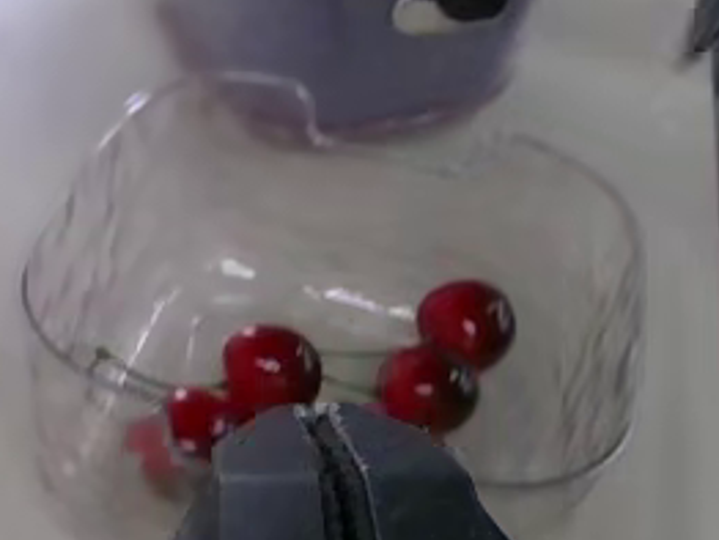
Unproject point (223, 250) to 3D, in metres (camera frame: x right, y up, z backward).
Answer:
(-0.049, 0.007, -0.388)

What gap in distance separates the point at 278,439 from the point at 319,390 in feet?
0.874

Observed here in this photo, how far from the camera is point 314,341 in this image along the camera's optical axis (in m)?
0.364

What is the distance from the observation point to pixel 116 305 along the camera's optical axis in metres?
0.356

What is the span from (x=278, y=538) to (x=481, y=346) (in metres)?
0.287

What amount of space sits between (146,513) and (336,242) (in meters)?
0.144

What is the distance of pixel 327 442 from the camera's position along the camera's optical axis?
81 millimetres

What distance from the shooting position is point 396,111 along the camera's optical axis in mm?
466

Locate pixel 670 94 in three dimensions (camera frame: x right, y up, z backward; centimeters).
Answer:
(14.7, 8.3, -54.8)

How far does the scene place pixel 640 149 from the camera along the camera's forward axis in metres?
0.501

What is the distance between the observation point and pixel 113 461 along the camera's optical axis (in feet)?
1.007

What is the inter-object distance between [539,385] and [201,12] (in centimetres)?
21.3

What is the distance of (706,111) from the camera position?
0.542 meters

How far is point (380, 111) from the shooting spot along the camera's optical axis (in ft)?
1.518

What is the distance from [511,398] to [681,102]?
245 mm

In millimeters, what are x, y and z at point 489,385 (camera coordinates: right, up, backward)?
(42, -38, -359)

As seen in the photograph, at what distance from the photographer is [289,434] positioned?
0.082 m
